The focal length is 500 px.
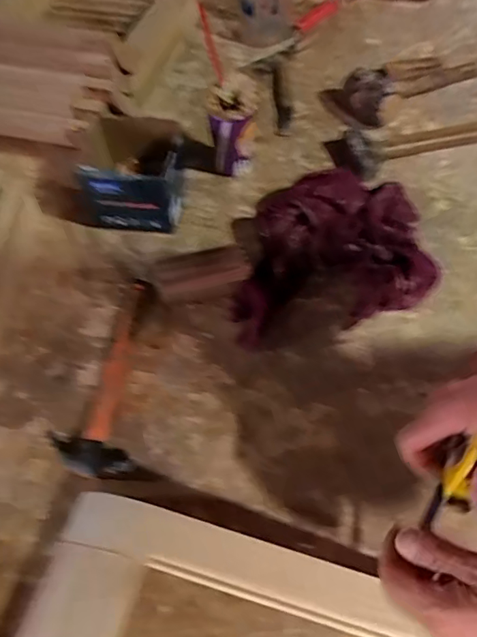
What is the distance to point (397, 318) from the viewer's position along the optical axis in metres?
0.697

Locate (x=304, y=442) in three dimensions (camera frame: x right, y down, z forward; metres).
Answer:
(0.080, 0.149, 0.600)

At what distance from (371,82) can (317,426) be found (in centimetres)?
64.6

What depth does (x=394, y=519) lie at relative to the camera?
54.7 cm

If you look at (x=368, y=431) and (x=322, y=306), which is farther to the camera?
(x=322, y=306)

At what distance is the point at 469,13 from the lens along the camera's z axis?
4.377 ft

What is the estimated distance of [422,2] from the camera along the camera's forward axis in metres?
1.221

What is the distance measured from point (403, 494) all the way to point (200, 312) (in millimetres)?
346

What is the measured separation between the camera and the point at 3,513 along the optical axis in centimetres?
54.9

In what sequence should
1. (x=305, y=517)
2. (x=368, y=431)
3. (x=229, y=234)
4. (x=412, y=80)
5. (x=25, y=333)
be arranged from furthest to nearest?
(x=412, y=80) → (x=229, y=234) → (x=25, y=333) → (x=368, y=431) → (x=305, y=517)

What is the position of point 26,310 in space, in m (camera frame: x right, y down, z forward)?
(-0.293, -0.011, 0.692)

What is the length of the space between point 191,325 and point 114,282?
13.7 cm

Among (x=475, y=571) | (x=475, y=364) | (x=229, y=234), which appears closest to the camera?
(x=475, y=571)

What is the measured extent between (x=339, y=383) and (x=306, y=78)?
2.429 feet

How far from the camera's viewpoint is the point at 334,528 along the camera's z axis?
54.0 cm

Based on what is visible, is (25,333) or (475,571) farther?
(25,333)

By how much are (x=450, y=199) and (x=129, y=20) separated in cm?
77.9

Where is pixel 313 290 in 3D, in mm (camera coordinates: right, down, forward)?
(107, -40, 714)

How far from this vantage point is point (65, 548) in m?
0.483

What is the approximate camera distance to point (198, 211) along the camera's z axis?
2.711 feet

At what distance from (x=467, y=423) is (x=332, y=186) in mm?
492

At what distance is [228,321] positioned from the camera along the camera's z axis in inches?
27.50
